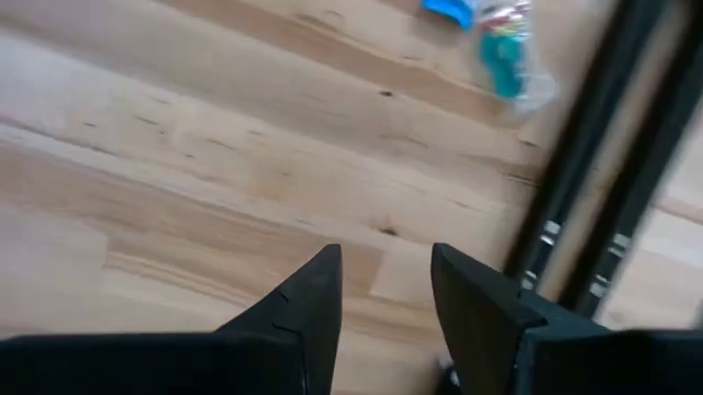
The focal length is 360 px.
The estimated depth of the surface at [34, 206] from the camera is 21 cm.
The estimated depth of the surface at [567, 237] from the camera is 26 cm.
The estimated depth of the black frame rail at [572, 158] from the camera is 23 cm.
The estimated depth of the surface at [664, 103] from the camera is 23 cm.
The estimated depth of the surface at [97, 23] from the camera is 19 cm.
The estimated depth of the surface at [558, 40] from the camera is 23 cm.
